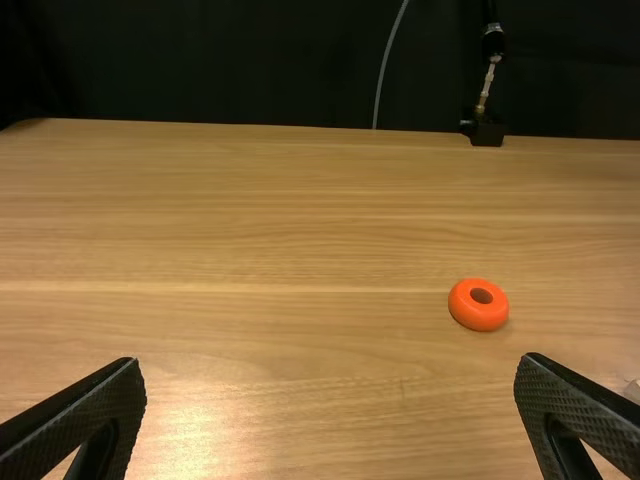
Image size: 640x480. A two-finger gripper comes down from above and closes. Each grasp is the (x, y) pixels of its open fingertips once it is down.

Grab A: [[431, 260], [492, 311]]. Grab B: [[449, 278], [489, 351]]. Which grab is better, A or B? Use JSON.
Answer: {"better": "B", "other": "finger_hits_object"}

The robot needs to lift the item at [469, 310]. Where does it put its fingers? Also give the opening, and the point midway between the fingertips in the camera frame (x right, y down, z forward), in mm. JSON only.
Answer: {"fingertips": [[434, 294], [519, 330]], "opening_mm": 65, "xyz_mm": [115, 56, 295]}

